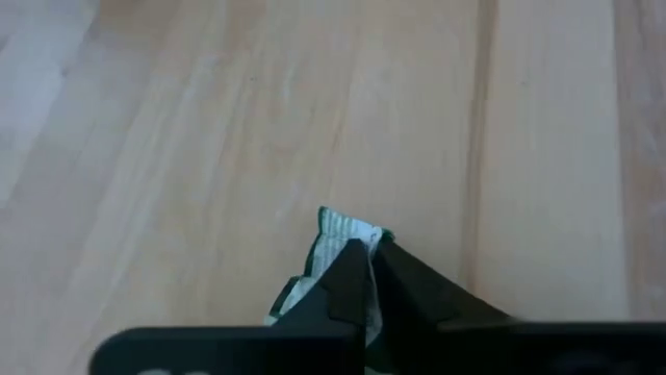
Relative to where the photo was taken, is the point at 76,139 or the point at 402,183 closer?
the point at 402,183

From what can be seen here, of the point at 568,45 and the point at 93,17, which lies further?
the point at 93,17

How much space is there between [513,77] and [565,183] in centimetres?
4.2

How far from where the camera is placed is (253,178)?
0.408ft

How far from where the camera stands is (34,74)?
15.6 centimetres

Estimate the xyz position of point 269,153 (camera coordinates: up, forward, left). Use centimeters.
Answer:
(1.4, 12.6, 2.5)

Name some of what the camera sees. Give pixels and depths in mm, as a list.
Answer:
- green-and-white packet (335, 231): 109 mm

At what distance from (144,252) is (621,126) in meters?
0.170

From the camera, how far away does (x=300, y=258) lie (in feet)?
0.372

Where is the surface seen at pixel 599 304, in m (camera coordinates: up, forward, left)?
(-0.033, 0.096, -0.076)

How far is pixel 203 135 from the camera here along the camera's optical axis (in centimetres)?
13.3

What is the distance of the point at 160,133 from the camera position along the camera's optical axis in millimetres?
136

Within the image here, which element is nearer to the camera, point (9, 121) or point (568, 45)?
point (568, 45)

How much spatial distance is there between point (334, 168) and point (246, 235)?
0.039 metres

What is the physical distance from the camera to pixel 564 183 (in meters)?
0.107

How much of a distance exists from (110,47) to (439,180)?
158 mm

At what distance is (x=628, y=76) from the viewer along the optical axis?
0.113 meters

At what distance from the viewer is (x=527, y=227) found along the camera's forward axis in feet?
0.344
